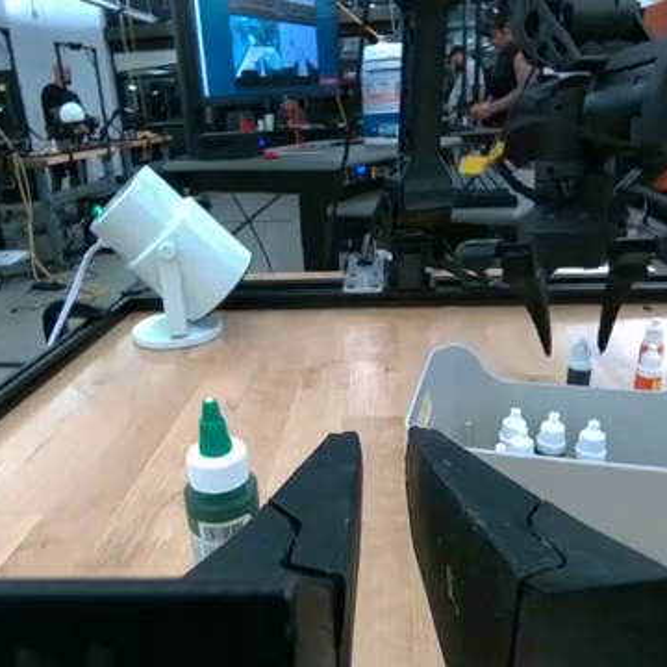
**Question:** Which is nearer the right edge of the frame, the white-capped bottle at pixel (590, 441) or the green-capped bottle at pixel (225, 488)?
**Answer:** The white-capped bottle.

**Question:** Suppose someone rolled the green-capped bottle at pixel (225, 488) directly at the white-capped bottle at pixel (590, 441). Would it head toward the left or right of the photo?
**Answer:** Right.

